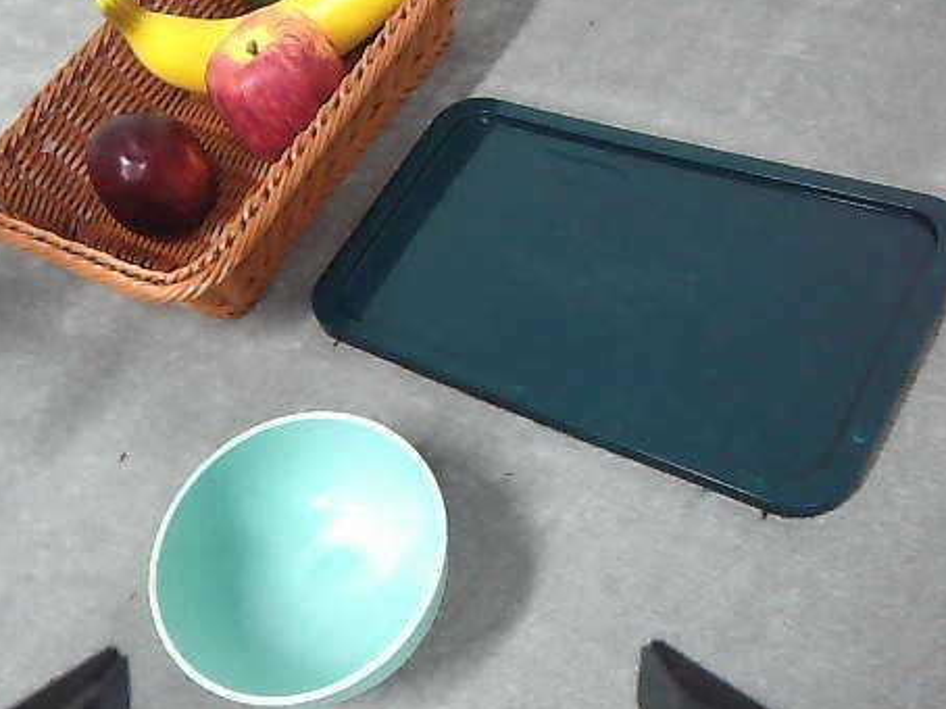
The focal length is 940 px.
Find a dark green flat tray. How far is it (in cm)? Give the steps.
Position in the image: (649, 297)
Edge pixels: (393, 175), (913, 379)
Span in the image = √((913 − 393)² + (379 − 175)²) = 559 px
Real span ≈ 27.0 cm
Distance = focal length × real span ÷ span in the image = 940 × 27.0 ÷ 559 = 45.4 cm
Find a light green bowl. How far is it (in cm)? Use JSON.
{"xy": [301, 557], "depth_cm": 41.6}
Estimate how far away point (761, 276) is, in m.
0.417
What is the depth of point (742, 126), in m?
0.462
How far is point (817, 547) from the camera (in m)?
0.357
